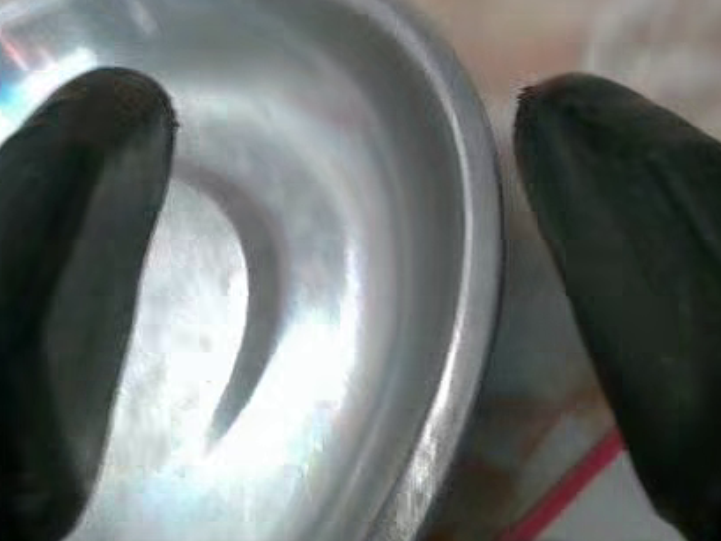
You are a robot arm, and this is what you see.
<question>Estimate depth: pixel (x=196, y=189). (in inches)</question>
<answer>7.0 in</answer>
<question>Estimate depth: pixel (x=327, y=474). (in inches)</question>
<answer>5.1 in</answer>
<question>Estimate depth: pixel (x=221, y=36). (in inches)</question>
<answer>7.1 in</answer>
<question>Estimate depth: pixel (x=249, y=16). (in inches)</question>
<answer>6.9 in</answer>
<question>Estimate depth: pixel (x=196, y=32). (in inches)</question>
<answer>7.2 in</answer>
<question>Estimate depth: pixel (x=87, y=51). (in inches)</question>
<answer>7.7 in</answer>
